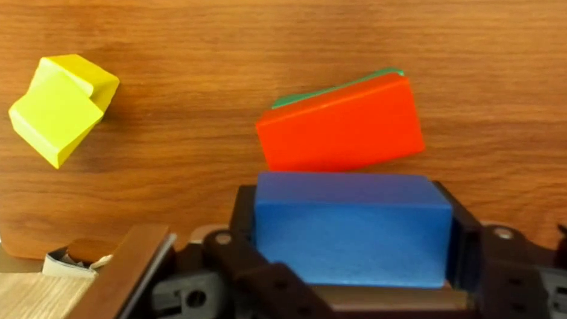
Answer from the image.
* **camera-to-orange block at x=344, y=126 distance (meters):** 0.17
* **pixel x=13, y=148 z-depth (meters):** 0.25
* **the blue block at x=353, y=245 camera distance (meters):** 0.14
